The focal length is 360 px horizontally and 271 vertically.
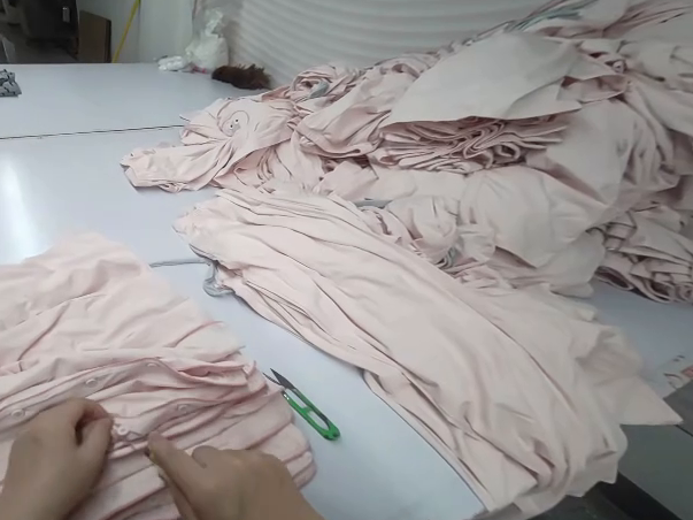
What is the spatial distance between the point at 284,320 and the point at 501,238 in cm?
37.5

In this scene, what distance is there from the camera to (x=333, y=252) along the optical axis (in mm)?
580

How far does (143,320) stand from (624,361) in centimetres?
64.4

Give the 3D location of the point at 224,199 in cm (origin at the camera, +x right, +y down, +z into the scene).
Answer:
(-20.8, -15.2, 66.0)

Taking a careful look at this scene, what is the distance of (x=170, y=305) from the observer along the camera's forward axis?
1.420 ft

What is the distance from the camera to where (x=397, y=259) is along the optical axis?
1.940ft

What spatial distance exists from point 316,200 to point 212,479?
508mm

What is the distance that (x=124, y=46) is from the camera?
2.045 metres

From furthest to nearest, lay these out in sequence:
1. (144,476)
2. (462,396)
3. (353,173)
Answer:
(353,173) > (462,396) > (144,476)

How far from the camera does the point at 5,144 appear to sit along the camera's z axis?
1275mm

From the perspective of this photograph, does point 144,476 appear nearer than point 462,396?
Yes

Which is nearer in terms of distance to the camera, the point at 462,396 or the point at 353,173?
the point at 462,396

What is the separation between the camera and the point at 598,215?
755 mm

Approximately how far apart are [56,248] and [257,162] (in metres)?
0.540

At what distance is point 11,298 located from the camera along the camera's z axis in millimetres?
325

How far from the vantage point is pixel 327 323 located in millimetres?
532

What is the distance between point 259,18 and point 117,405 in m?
2.079

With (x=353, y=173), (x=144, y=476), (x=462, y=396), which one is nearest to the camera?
(x=144, y=476)

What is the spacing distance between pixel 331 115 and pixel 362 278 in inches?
18.96

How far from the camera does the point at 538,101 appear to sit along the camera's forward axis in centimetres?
66.9

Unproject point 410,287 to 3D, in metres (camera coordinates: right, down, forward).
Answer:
(0.074, 0.047, 0.578)

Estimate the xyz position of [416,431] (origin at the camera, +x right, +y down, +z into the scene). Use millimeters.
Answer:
(65, 247, 488)
